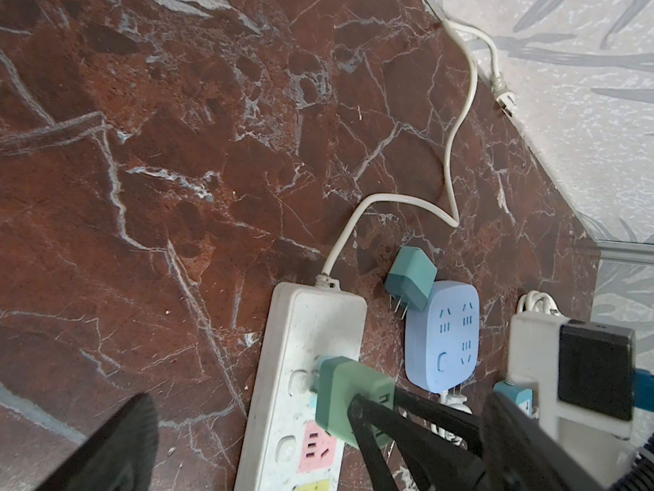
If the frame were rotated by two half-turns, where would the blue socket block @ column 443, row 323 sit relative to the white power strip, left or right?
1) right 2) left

1

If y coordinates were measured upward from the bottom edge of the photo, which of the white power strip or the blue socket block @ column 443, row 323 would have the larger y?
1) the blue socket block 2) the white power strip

1

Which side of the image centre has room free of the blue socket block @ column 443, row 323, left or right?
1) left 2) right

1

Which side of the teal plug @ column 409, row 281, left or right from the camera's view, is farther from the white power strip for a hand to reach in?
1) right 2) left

1

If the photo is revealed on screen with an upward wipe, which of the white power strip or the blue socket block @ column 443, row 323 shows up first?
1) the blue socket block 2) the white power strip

2

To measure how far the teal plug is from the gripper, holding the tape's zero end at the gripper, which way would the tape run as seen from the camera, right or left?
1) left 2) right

2

